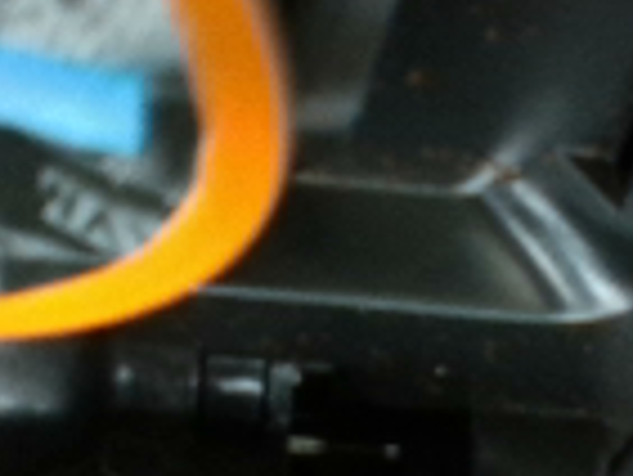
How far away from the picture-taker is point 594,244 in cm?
9.6

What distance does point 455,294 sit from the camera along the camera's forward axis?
99 mm

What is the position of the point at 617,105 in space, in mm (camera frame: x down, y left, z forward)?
(-9, -20, 89)

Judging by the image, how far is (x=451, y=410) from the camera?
0.117 meters

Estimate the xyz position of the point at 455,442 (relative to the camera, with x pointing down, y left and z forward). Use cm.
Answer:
(1.8, -1.2, 11.9)

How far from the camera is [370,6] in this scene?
2.88 inches

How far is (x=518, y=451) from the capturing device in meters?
0.114

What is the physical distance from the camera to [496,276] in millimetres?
99

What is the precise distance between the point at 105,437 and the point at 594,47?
0.171 ft

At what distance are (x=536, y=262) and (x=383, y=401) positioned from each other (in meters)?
0.023

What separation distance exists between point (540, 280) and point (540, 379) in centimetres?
1.3

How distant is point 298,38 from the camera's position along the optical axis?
0.233 feet

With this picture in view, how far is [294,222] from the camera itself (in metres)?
0.100

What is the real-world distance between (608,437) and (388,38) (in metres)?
0.048

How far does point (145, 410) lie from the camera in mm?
113

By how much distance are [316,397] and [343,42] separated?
0.048 m

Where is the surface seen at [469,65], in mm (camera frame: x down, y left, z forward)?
(-11, -10, 86)
